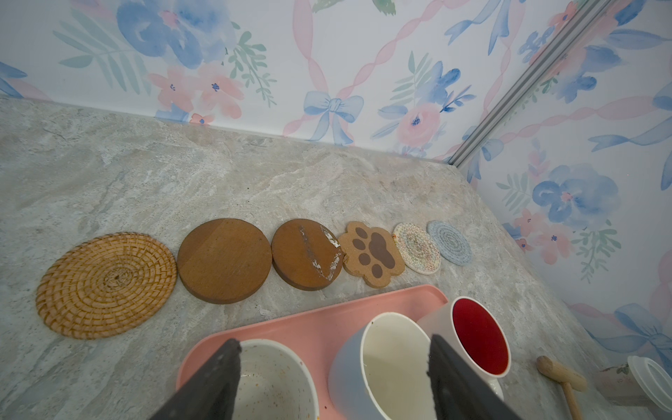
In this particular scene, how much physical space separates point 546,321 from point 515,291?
0.072 meters

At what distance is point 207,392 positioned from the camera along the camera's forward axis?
0.070m

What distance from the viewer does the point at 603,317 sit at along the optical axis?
0.527 metres

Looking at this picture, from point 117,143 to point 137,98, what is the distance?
0.098 m

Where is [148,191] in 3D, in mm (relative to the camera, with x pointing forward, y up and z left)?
(312, 28, 242)

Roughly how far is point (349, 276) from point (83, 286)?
29.6 cm

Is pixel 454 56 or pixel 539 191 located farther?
pixel 539 191

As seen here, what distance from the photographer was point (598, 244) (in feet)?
1.749

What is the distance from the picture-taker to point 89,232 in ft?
0.851

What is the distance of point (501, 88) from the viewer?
0.646 metres

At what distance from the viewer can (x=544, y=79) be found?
617mm

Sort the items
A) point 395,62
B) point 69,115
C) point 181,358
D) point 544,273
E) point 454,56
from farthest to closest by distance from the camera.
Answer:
point 544,273
point 454,56
point 395,62
point 69,115
point 181,358

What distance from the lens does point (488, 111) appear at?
0.696m

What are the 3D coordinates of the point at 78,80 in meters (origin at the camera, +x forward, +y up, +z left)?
(0.350, 0.187, 0.376)

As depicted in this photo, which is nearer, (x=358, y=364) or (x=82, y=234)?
(x=358, y=364)

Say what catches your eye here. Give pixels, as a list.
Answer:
- speckled cream cup (277, 378)

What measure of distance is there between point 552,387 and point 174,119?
0.766 m

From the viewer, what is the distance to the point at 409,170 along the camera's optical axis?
0.621m
